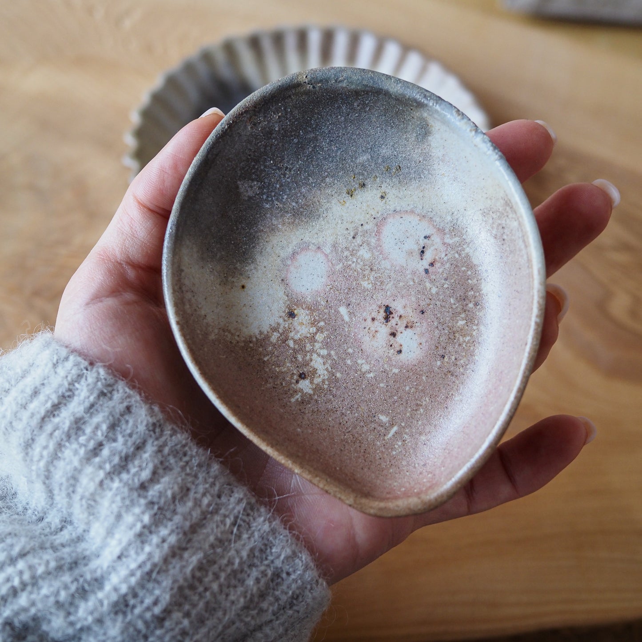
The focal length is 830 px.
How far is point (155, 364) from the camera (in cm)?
20.9
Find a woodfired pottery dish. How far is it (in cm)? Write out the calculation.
Location: (359, 285)
Edges: (291, 77), (429, 507)
Apparent span = √((429 - 291)² + (507 - 77)²) = 452 px
Actual span ≈ 11.2 cm
Depth = focal length × actual span / apparent span = 830 × 11.2 / 452 = 20.6 cm
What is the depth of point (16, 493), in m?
0.204
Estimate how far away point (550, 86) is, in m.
0.286
